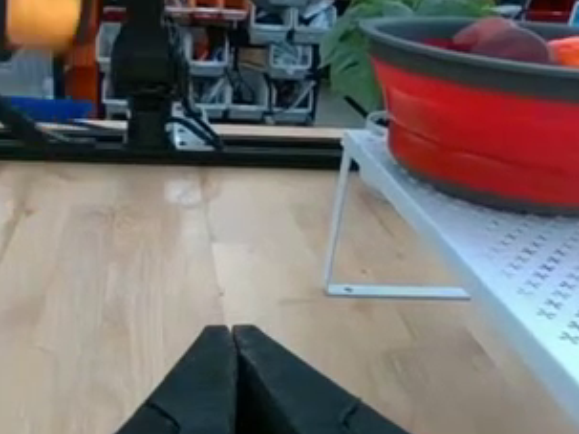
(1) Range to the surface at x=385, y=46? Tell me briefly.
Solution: Maybe 13.6 inches.
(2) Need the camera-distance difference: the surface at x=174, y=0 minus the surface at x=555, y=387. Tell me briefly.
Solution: Just about 81.1 inches.
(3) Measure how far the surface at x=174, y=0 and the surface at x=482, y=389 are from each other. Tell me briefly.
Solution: Around 84.5 inches.
